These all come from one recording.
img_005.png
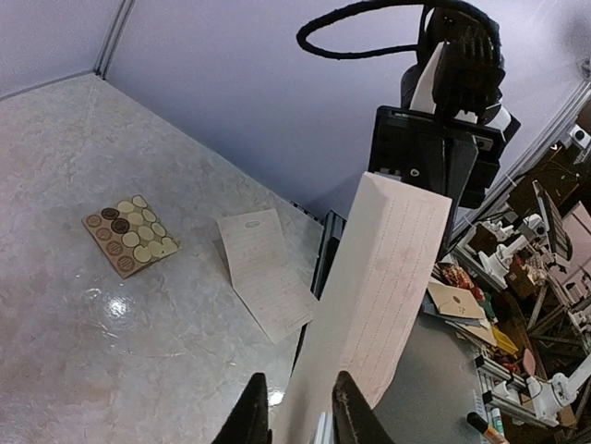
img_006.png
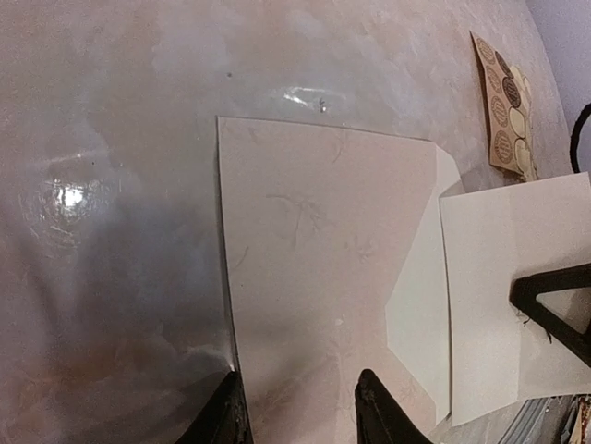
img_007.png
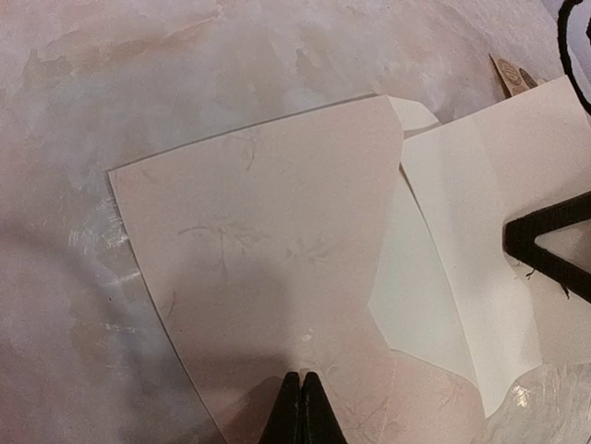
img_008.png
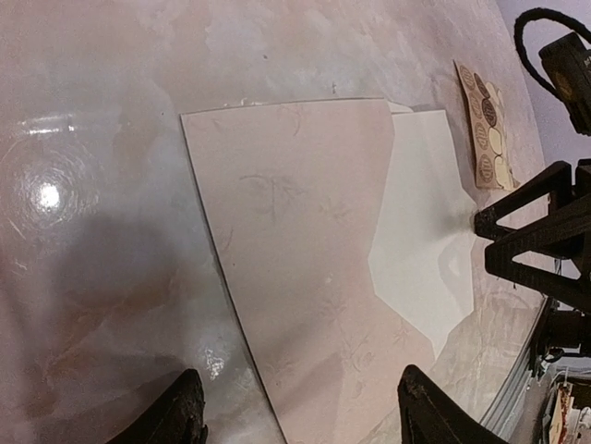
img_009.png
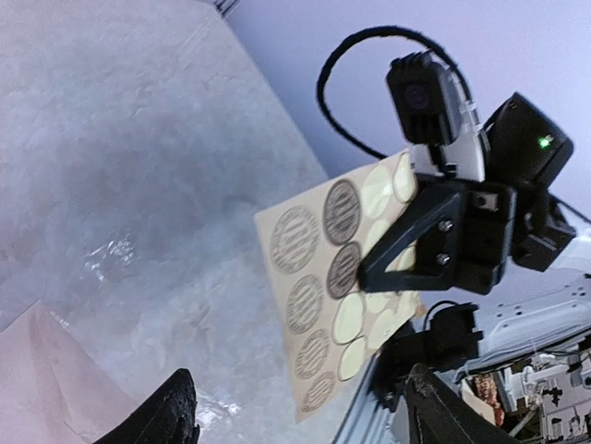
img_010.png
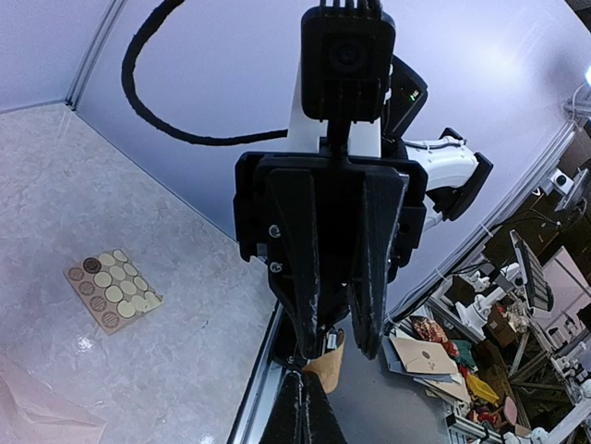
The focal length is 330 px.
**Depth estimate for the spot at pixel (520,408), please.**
The spot at pixel (520,408) is at a depth of 223 centimetres.

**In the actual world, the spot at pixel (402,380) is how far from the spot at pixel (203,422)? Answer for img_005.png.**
The spot at pixel (402,380) and the spot at pixel (203,422) are 37 centimetres apart.

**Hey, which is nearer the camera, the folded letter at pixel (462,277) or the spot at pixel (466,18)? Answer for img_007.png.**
In the depth comparison of the folded letter at pixel (462,277) and the spot at pixel (466,18), the closer one is the folded letter at pixel (462,277).

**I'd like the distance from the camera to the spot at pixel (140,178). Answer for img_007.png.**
The distance from the camera to the spot at pixel (140,178) comes out to 9 centimetres.

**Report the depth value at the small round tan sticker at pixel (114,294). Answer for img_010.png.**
The distance from the camera to the small round tan sticker at pixel (114,294) comes out to 39 centimetres.

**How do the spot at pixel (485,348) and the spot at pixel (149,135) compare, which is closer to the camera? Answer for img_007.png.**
Depth-wise, of the spot at pixel (485,348) and the spot at pixel (149,135), the nearer is the spot at pixel (149,135).

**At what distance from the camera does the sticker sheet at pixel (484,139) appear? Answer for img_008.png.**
The sticker sheet at pixel (484,139) lies at roughly 25 centimetres from the camera.

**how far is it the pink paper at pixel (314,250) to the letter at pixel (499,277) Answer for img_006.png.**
The actual distance between the pink paper at pixel (314,250) and the letter at pixel (499,277) is close to 12 centimetres.

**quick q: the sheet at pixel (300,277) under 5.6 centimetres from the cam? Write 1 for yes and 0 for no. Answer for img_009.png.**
0

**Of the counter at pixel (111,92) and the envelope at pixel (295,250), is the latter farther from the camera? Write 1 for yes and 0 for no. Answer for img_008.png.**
1

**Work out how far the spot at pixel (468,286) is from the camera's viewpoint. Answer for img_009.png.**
Relative to the camera, the spot at pixel (468,286) sits at a depth of 18 centimetres.

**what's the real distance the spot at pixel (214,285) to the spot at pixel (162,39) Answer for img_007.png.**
The distance from the spot at pixel (214,285) to the spot at pixel (162,39) is 9 centimetres.

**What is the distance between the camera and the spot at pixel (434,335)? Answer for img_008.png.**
The distance from the camera to the spot at pixel (434,335) is 18 centimetres.

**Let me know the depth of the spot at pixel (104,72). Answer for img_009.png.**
Measured from the camera, the spot at pixel (104,72) is 30 centimetres away.

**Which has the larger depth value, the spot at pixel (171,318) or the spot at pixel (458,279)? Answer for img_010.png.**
Of the spot at pixel (171,318) and the spot at pixel (458,279), the one with the larger depth is the spot at pixel (458,279).

